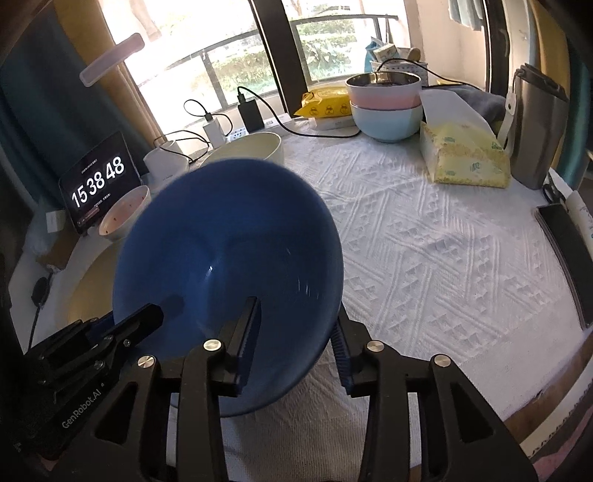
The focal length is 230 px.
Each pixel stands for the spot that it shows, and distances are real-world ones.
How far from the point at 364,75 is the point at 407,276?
331mm

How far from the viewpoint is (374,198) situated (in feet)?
0.819

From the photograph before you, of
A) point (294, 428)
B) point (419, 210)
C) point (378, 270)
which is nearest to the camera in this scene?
point (294, 428)

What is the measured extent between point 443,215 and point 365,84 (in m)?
0.249

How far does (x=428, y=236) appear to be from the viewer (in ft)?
0.642

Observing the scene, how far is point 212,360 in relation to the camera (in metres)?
0.069

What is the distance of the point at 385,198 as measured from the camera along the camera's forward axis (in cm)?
24.4

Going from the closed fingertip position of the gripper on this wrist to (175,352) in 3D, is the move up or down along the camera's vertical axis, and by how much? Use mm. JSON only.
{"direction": "down", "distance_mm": 44}

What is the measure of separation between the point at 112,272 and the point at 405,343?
15.46 inches

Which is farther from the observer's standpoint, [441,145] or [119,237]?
[119,237]

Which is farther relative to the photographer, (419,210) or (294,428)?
(419,210)

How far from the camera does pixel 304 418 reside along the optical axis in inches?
5.08

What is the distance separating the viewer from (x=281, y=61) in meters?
0.431

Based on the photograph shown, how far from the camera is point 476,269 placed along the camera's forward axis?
0.157 metres

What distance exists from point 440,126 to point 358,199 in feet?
0.486

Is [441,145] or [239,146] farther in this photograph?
[239,146]

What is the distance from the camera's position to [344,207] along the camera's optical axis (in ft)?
0.828

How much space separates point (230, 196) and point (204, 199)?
2.3 cm

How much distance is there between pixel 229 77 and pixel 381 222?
6.526 ft

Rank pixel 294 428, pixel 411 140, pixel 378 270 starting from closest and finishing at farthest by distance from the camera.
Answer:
pixel 294 428 → pixel 378 270 → pixel 411 140

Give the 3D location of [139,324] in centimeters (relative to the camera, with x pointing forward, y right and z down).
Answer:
(11.6, -10.0, 5.4)

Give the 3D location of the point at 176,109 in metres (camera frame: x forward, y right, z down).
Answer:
(1.589, -1.043, -1.181)

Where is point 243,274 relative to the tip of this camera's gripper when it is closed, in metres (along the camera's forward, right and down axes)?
(0.044, -0.040, -0.012)

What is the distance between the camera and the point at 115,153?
39.7cm

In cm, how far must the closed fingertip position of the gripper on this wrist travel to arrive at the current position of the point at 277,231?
5.8

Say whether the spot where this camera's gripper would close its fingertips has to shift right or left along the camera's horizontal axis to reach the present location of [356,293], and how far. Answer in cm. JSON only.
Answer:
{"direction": "right", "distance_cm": 5.3}

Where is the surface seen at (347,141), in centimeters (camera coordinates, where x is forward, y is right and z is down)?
(35.1, 9.1, -17.1)
